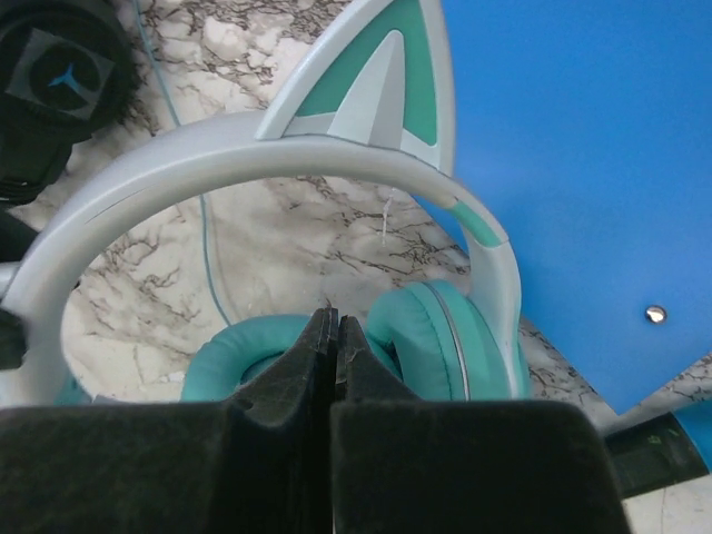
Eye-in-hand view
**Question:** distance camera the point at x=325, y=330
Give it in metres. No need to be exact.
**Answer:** 0.13 m

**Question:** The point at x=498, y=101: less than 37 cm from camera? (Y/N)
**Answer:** Y

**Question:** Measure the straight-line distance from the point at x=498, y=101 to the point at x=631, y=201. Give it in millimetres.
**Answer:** 78 mm

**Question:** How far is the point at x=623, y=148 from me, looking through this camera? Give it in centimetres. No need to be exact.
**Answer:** 19 cm

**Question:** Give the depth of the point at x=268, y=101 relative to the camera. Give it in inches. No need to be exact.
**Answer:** 11 in

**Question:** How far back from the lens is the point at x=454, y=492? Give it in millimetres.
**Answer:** 29 mm

